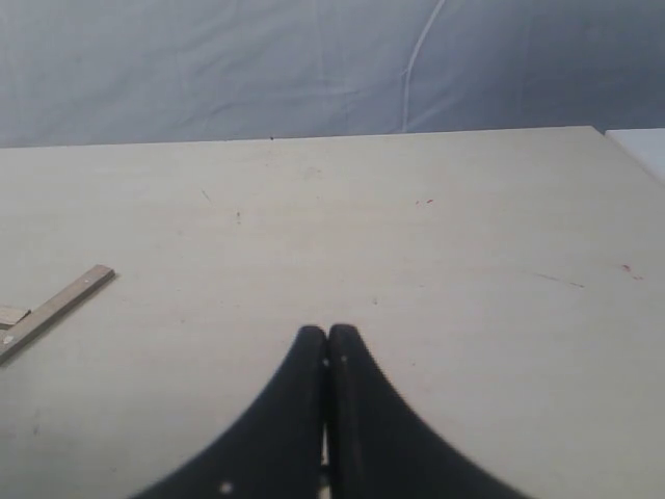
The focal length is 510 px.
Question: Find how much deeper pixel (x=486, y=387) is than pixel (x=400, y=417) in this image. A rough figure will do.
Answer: 10 inches.

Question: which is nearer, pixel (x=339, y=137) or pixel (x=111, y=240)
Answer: Pixel (x=111, y=240).

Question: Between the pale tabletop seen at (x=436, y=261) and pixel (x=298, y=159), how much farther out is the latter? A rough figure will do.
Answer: 7 inches.

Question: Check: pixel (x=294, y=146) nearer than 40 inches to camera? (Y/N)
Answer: Y.

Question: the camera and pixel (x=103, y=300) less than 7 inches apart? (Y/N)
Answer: N.

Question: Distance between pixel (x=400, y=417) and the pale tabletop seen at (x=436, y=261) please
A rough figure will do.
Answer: 14 inches.

